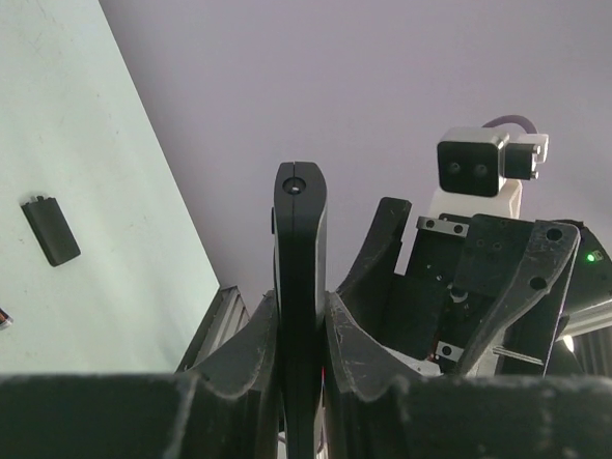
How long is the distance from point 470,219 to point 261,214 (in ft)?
1.77

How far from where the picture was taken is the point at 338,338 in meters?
0.10

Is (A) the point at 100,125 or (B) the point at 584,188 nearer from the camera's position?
(A) the point at 100,125

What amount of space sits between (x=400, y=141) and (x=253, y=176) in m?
0.27

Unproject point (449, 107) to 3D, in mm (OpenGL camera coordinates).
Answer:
(249, 212, -700)

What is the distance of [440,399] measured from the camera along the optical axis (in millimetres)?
32

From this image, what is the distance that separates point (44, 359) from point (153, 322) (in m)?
0.17

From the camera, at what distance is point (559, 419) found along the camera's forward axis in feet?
0.10

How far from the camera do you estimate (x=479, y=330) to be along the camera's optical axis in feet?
0.64

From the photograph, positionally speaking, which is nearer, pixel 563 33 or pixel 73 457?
pixel 73 457

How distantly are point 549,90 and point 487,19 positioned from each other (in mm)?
163

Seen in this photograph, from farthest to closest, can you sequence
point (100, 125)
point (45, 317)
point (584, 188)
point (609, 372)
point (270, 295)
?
point (609, 372), point (584, 188), point (100, 125), point (45, 317), point (270, 295)

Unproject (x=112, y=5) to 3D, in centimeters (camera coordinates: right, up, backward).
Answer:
(-31.8, 36.8, -66.6)

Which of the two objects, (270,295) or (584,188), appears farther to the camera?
(584,188)

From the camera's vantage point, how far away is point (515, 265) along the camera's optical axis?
0.24 meters

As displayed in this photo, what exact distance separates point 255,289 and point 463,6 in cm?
62.1

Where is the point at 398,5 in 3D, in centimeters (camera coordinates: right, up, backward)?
(15.1, 36.5, -65.8)

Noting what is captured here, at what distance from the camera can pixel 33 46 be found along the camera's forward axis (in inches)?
16.33

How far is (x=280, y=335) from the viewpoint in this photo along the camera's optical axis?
4.08 inches

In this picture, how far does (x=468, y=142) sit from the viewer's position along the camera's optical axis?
262 millimetres

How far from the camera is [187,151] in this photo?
2.408 feet

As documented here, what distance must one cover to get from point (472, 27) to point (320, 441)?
0.72 m

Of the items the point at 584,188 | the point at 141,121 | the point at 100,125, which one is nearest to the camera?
the point at 100,125
